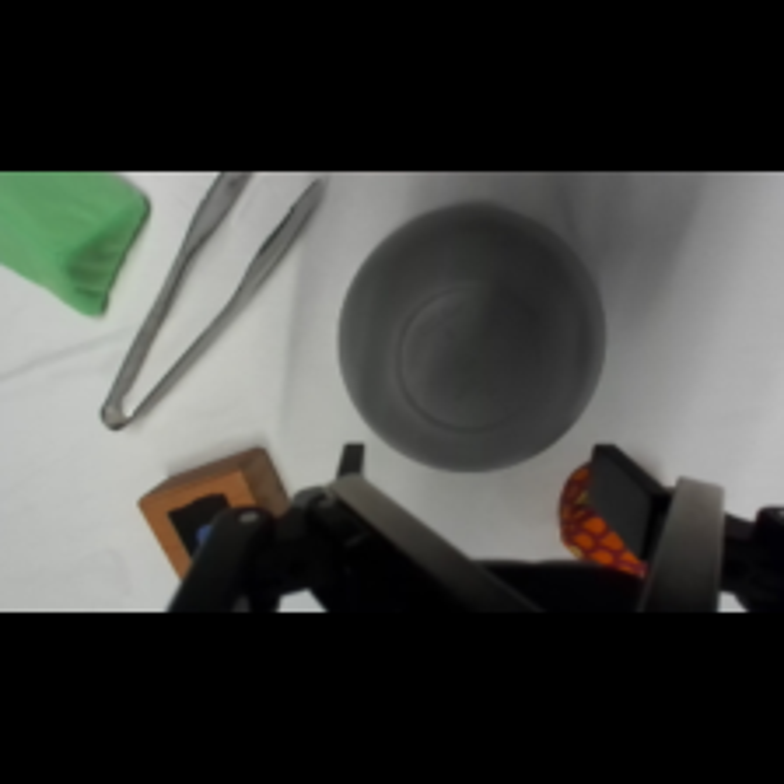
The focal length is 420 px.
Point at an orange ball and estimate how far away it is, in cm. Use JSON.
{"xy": [586, 526], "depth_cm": 26.5}
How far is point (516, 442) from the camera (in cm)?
24.0
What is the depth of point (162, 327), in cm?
30.6
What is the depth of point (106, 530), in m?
0.354
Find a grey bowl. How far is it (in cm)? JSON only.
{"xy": [470, 334], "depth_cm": 22.7}
